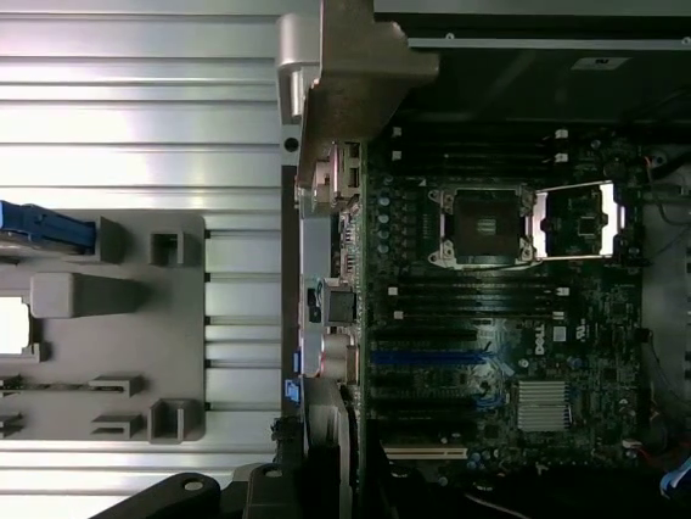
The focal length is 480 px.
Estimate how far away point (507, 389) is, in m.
0.426
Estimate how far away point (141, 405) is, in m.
0.438
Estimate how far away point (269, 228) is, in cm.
44.1
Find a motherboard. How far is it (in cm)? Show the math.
Pixel: (492, 258)
Opposite edges: (490, 128), (497, 472)
Size in the image = sqrt((497 - 490)^2 + (472 - 128)^2) = 344 px
Real size ≈ 30.6 cm
Distance = focal length * real size / size in the image = 480 * 30.6 / 344 = 42.7 cm
